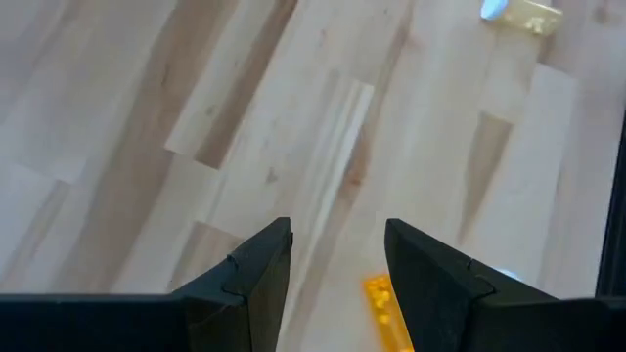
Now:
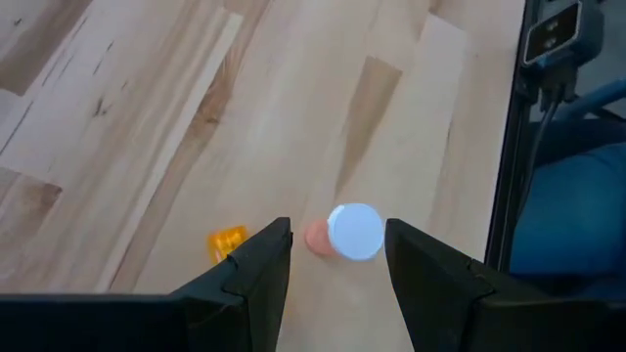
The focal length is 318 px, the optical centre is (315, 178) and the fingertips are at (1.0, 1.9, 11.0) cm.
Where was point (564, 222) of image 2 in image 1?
out of view
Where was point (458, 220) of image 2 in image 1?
[566, 270]
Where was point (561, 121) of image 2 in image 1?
out of view
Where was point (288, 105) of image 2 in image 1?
[415, 164]
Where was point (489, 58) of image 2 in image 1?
[598, 102]
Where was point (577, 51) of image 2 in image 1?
out of view
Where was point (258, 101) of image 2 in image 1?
[391, 162]
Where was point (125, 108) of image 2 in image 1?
[290, 174]
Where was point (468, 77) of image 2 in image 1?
[576, 125]
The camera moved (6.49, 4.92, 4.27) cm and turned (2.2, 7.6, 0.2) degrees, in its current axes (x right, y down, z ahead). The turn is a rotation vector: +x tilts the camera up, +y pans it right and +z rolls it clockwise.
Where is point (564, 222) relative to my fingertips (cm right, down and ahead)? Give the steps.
In image 1: out of view, so can't triangulate
Depth by eye ≈ 24.9 cm
Right of the camera ≈ 19.8 cm
Down from the camera ≈ 3.5 cm
From the fingertips = (right, down, depth) − fingertips = (19.8, 3.5, 24.9) − (1.0, 1.9, 11.0) = (18.8, 1.6, 13.9) cm
Between the fingers? no
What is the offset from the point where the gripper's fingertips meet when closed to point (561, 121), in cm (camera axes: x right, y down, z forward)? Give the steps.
In image 1: out of view, so can't triangulate
Depth by eye ≈ 26.6 cm
Right of the camera ≈ 20.9 cm
Down from the camera ≈ -4.8 cm
From the fingertips = (right, down, depth) − fingertips = (20.9, -4.8, 26.6) − (1.0, 1.9, 11.0) = (19.9, -6.7, 15.6) cm
Between the fingers? no
